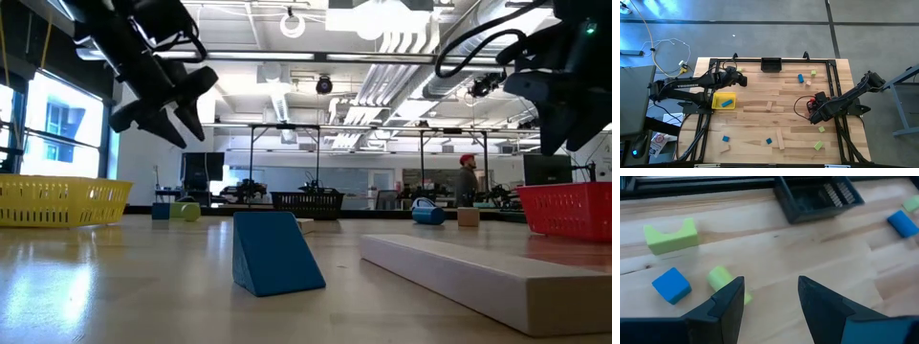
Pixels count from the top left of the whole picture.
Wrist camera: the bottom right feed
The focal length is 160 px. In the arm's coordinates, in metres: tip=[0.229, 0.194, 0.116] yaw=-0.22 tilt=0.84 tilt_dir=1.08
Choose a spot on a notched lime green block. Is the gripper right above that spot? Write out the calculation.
Notched lime green block: at (671, 237)
Where the gripper would land: (739, 310)
Gap right in the image ≈ -0.097 m
Gap up in the image ≈ 0.083 m
Image right, in the arm's axes = (cos(yaw), sin(yaw)) = (cos(-0.22), sin(-0.22)) = (0.976, -0.218)
Image up, in the arm's axes = (-sin(yaw), cos(yaw)) = (0.218, 0.976)
Move = gap right × image right + gap up × image up = -0.097 × (0.976, -0.218) + 0.083 × (0.218, 0.976) = (-0.077, 0.102) m
Goal = tip + move = (0.229, 0.194) + (-0.077, 0.102) = (0.152, 0.296) m
Distance to move = √((-0.077)² + 0.102²) = 0.128 m
Lined up (within 0.02 m)? 0.128 ≥ 0.02, so no
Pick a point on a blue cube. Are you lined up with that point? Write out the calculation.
Blue cube: at (671, 285)
Where the gripper would land: (739, 310)
Gap right in the image ≈ -0.085 m
Gap up in the image ≈ 0.021 m
Image right, in the arm's axes = (cos(yaw), sin(yaw)) = (cos(-0.22), sin(-0.22)) = (0.976, -0.218)
Image up, in the arm's axes = (-sin(yaw), cos(yaw)) = (0.218, 0.976)
Move = gap right × image right + gap up × image up = -0.085 × (0.976, -0.218) + 0.021 × (0.218, 0.976) = (-0.078, 0.039) m
Goal = tip + move = (0.229, 0.194) + (-0.078, 0.039) = (0.151, 0.233) m
Distance to move = √((-0.078)² + 0.039²) = 0.087 m
Lined up (within 0.02 m)? 0.087 ≥ 0.02, so no
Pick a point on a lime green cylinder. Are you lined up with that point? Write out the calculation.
Lime green cylinder: at (722, 279)
Where the gripper would land: (739, 310)
Gap right in the image ≈ -0.028 m
Gap up in the image ≈ 0.034 m
Image right, in the arm's axes = (cos(yaw), sin(yaw)) = (cos(-0.22), sin(-0.22)) = (0.976, -0.218)
Image up, in the arm's axes = (-sin(yaw), cos(yaw)) = (0.218, 0.976)
Move = gap right × image right + gap up × image up = -0.028 × (0.976, -0.218) + 0.034 × (0.218, 0.976) = (-0.020, 0.039) m
Goal = tip + move = (0.229, 0.194) + (-0.020, 0.039) = (0.209, 0.233) m
Distance to move = √((-0.020)² + 0.039²) = 0.044 m
Lined up (within 0.02 m)? 0.044 ≥ 0.02, so no
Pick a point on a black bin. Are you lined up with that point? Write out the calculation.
Black bin: at (815, 189)
Where the gripper would land: (739, 310)
Gap right in the image ≈ 0.156 m
Gap up in the image ≈ 0.262 m
Image right, in the arm's axes = (cos(yaw), sin(yaw)) = (cos(-0.22), sin(-0.22)) = (0.976, -0.218)
Image up, in the arm's axes = (-sin(yaw), cos(yaw)) = (0.218, 0.976)
Move = gap right × image right + gap up × image up = 0.156 × (0.976, -0.218) + 0.262 × (0.218, 0.976) = (0.209, 0.222) m
Goal = tip + move = (0.229, 0.194) + (0.209, 0.222) = (0.438, 0.416) m
Distance to move = √(0.209² + 0.222²) = 0.305 m
Lined up (within 0.02 m)? 0.305 ≥ 0.02, so no
